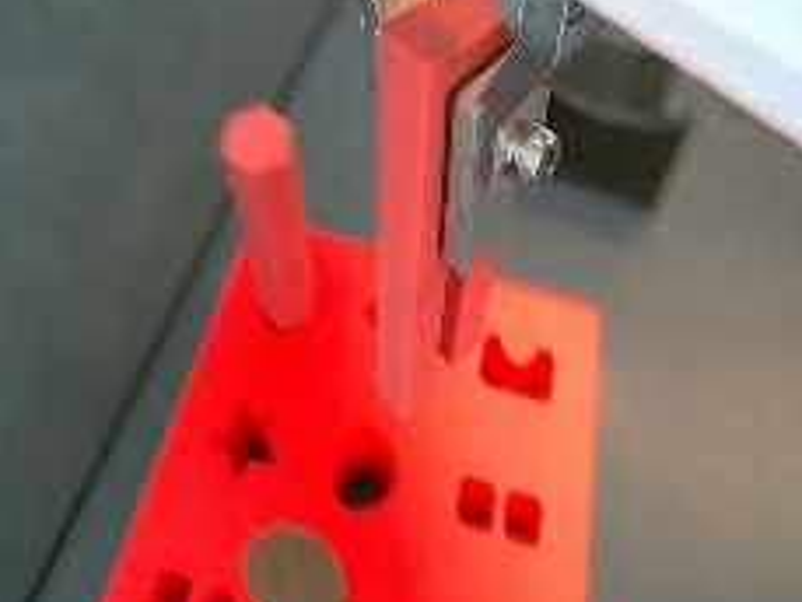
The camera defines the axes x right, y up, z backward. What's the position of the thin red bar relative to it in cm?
(0.3, 1.8, -12.9)

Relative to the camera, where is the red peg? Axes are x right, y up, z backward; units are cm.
(-6.7, 3.9, -26.6)

